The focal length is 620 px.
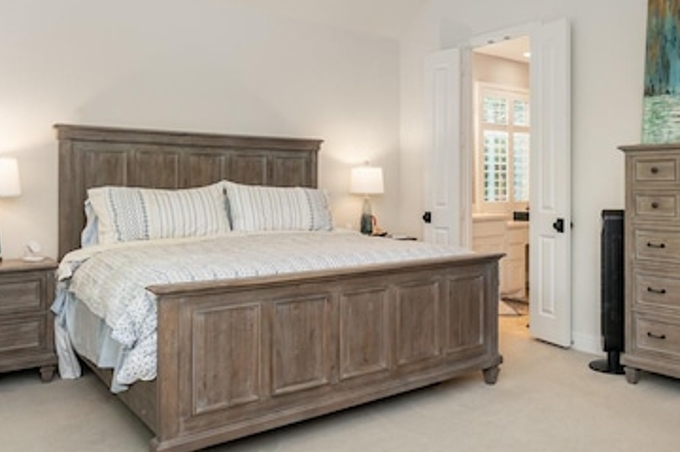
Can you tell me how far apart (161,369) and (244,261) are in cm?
60

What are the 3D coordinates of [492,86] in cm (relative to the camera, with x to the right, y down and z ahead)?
(170, -156, 667)

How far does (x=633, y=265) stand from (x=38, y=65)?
13.5 feet

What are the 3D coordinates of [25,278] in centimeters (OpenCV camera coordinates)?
(-185, 30, 396)

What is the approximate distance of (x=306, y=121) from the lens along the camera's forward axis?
5.56m

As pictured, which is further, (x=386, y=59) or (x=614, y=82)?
(x=386, y=59)

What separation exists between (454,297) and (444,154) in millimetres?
2138

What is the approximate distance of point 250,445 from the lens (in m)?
3.02

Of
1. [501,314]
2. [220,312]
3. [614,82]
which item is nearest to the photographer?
[220,312]

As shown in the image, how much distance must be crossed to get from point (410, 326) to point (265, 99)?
2.72 metres

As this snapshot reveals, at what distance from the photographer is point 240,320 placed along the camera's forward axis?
2.89 meters

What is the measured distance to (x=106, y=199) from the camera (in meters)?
4.21

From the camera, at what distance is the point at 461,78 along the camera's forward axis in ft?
17.2

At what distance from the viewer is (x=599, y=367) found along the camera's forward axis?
3921 millimetres

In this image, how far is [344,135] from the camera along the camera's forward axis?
5763 millimetres

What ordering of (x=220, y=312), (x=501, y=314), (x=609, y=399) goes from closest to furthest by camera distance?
(x=220, y=312), (x=609, y=399), (x=501, y=314)

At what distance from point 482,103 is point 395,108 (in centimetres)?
121

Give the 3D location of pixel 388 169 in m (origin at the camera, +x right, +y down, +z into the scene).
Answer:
(0.49, -0.57, 6.06)

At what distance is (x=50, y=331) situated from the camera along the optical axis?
13.2 feet

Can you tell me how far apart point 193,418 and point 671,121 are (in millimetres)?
3182

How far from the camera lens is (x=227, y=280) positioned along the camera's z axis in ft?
9.25

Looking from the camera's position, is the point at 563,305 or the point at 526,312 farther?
the point at 526,312
